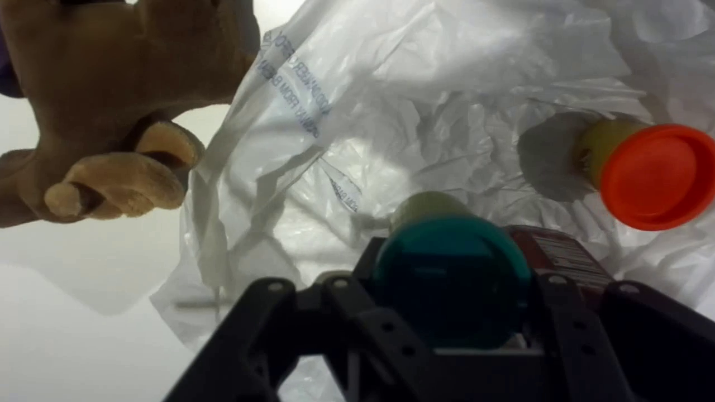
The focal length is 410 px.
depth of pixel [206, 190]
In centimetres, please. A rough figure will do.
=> 20 cm
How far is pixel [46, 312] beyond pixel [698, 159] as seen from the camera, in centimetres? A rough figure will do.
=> 13 cm
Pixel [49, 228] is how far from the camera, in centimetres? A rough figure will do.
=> 28 cm
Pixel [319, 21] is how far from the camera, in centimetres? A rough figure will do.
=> 18 cm
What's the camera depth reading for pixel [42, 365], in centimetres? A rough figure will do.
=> 34 cm
